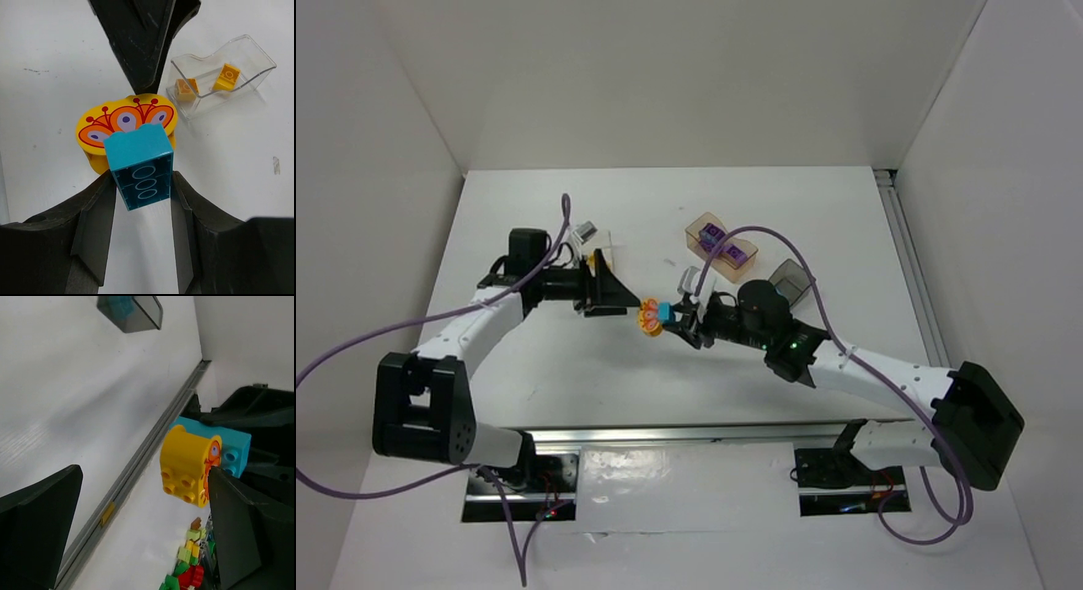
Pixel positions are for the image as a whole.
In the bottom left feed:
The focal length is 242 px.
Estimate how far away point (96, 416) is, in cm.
35.2
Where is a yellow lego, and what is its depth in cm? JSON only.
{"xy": [186, 462], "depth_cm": 16.0}
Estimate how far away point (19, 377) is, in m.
0.248
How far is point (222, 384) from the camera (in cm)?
83.4
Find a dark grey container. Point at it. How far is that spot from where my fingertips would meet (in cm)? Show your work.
Where the fingertips would meet: pixel (139, 472), depth ≈ 14.9 cm
Dark grey container: pixel (138, 310), depth ≈ 32.3 cm
Forward = object depth - fingertip depth = 32.3 - 14.9 = 17.4 cm
Right of the fingertips ≈ -0.9 cm
Down from the fingertips ≈ -19.8 cm
Straight-line distance = √(forward² + right² + down²) = √(17.4² + (-0.9)² + (-19.8)²) = 26.4 cm
